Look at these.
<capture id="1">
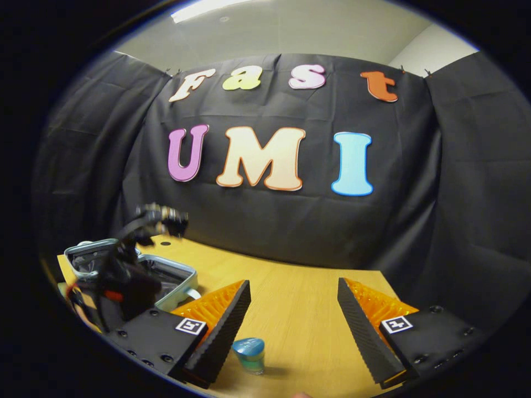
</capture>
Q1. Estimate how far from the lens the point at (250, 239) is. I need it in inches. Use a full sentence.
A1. The depth of the point at (250, 239) is 30.3 in.

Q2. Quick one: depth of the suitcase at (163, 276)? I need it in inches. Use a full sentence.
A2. In this image, the depth of the suitcase at (163, 276) is roughly 17.7 in.

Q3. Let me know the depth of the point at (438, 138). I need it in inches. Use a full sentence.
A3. The distance from the camera to the point at (438, 138) is 21.9 in.

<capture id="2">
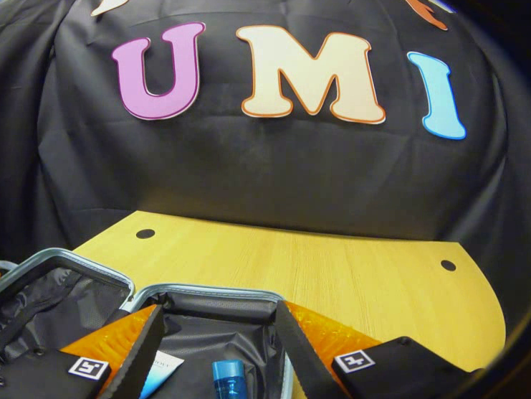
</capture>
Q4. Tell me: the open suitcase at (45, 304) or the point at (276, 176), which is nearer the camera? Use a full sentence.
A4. The open suitcase at (45, 304) and the point at (276, 176) differ in depth, and the closer of them is the open suitcase at (45, 304).

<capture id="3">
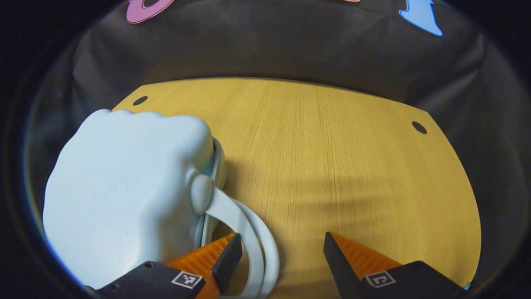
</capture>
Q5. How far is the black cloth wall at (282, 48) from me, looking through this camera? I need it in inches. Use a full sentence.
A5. The z-distance from the camera to the black cloth wall at (282, 48) is 12.7 in.

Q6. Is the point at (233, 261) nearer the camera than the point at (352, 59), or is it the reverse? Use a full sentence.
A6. Out of the point at (233, 261) and the point at (352, 59), closest to the camera is the point at (233, 261).

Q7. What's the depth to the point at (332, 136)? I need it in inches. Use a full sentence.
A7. The estimated depth of the point at (332, 136) from the camera is 11.6 in.

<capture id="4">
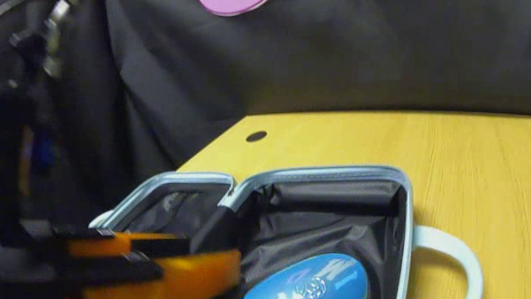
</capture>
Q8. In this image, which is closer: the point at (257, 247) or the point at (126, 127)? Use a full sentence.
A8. Looking at the point at (257, 247) and the point at (126, 127), what sits nearer the lens is the point at (257, 247).

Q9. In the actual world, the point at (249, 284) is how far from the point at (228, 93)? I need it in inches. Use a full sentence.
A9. The distance separating the point at (249, 284) and the point at (228, 93) is roughly 25.3 in.

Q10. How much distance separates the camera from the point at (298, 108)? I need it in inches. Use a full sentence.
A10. The point at (298, 108) is at a depth of 29.6 in.

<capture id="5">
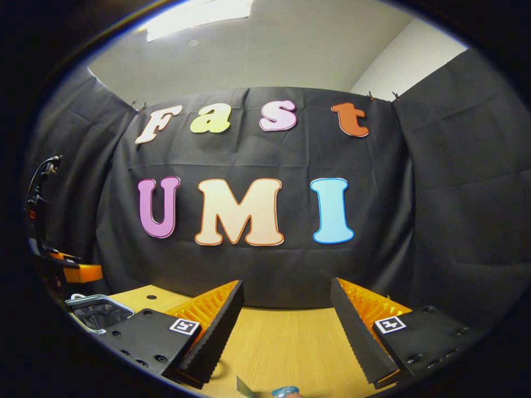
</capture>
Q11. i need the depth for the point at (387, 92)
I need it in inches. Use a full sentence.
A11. The range from the camera to the point at (387, 92) is 40.4 in.

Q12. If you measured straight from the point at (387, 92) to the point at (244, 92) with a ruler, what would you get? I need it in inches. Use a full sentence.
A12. The Euclidean distance from the point at (387, 92) to the point at (244, 92) measures 48.9 in.

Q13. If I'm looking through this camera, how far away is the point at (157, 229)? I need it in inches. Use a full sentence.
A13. The camera's distance to the point at (157, 229) comes out to 28.4 in.

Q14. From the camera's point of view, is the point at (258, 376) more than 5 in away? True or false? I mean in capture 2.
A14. true

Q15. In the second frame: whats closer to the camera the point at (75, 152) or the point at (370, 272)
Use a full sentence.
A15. The nearer to the camera, of the point at (75, 152) and the point at (370, 272), is the point at (370, 272).

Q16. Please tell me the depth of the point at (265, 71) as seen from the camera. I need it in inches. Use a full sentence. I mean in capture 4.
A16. Judging by eye, the point at (265, 71) is 28.5 in from the camera.

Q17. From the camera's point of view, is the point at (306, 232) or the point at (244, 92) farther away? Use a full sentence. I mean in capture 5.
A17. Of the point at (244, 92) and the point at (306, 232), the more distant from the viewpoint is the point at (244, 92).

